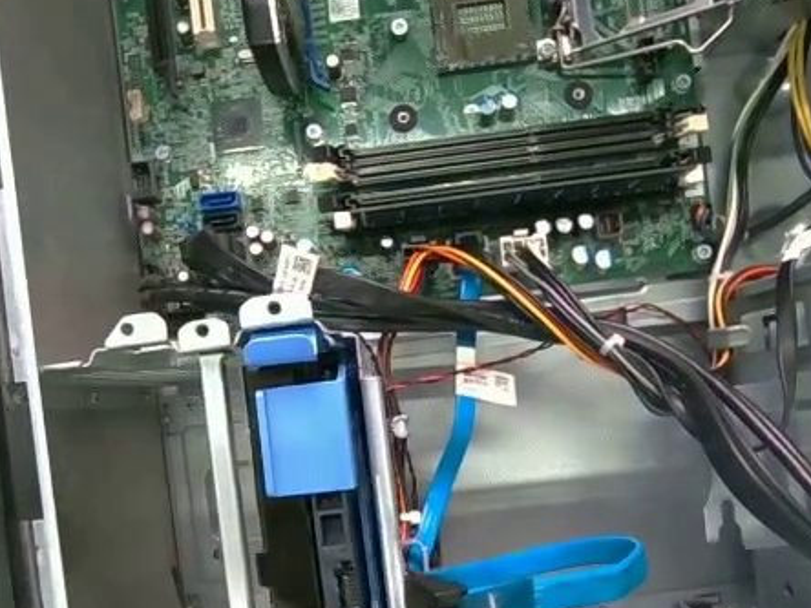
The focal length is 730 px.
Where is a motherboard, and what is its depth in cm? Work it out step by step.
Location: (351, 112)
Endpoints: (126, 121), (704, 121)
Apparent size = 704 − 126 = 578 px
Real size ≈ 24.0 cm
Distance from the camera = focal length × real size / apparent size = 730 × 24.0 / 578 = 30.3 cm
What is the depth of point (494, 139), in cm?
30.1
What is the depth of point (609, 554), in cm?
19.5
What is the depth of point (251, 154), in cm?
31.3
